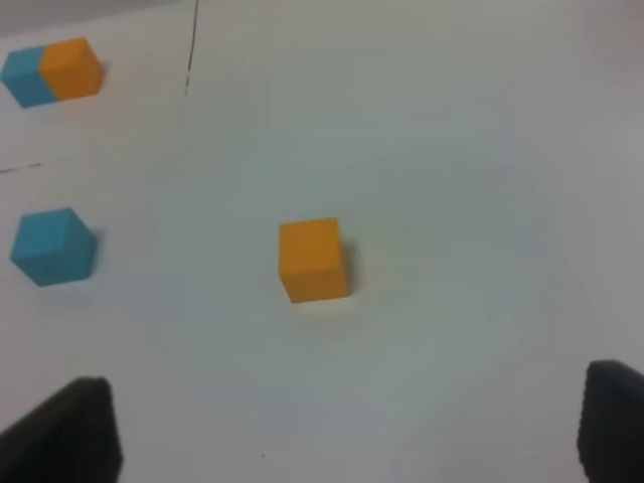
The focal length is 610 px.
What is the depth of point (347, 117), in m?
0.452
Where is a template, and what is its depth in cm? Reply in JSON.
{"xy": [52, 70], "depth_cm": 48.4}
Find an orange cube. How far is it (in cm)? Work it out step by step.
Location: (314, 260)
Endpoints: (306, 220), (317, 300)
Size in the image = sqrt((317 - 306)^2 + (300 - 220)^2) = 81 px
Physical size: about 4.7 cm
Depth = focal length * physical size / size in the image = 610 * 4.7 / 81 = 35.4 cm
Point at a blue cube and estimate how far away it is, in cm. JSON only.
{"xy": [52, 244], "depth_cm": 36.2}
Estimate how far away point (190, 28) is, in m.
0.548
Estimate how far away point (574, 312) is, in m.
0.332
